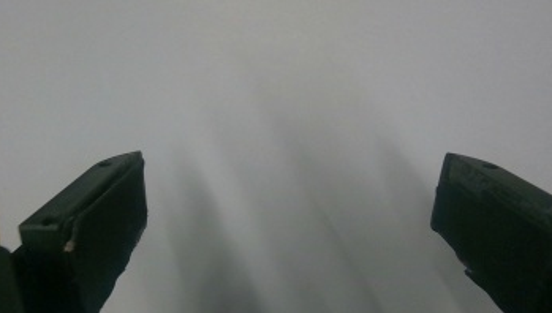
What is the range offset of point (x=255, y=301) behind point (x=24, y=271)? About 6 centimetres
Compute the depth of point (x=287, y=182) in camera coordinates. About 14 centimetres
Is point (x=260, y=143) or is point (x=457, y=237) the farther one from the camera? Point (x=260, y=143)
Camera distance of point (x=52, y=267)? About 6 centimetres
